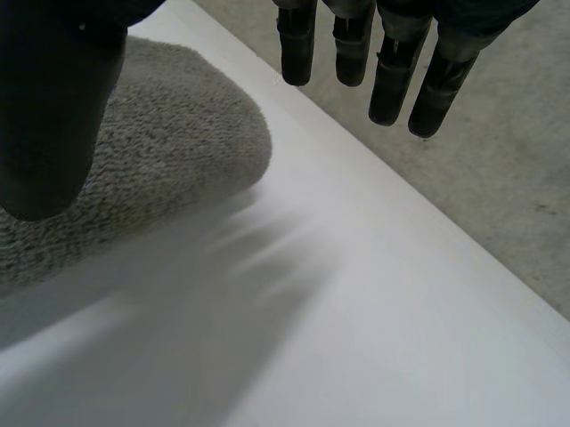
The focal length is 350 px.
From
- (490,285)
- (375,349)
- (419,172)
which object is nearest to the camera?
(375,349)

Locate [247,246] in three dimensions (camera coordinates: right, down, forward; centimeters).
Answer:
(-2.6, 2.7, 26.3)

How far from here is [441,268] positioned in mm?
425

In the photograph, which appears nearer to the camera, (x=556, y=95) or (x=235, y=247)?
(x=235, y=247)

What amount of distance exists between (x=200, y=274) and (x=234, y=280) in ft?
0.076

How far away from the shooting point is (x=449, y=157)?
0.589m

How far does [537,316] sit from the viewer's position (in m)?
0.490

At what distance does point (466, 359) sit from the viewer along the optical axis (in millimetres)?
299

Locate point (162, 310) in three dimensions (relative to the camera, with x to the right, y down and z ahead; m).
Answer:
(-0.063, 0.053, 0.186)

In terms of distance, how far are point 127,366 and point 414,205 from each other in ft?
1.620

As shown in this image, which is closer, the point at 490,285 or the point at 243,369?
the point at 243,369

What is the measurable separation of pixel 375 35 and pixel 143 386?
62.9 cm

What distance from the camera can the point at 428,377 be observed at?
25.4 centimetres

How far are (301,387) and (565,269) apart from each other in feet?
1.836

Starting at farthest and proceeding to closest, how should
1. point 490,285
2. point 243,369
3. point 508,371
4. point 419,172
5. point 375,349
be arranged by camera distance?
1. point 419,172
2. point 490,285
3. point 508,371
4. point 375,349
5. point 243,369

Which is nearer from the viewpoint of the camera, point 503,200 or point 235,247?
point 235,247

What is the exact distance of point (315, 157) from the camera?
0.473m

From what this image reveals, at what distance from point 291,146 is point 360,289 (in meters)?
0.227

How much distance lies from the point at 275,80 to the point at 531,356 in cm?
56.4

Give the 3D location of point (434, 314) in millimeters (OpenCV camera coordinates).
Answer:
(143, 98, 328)

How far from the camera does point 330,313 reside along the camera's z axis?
252 millimetres

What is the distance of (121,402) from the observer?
0.145 m

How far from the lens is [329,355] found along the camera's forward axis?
0.221 meters
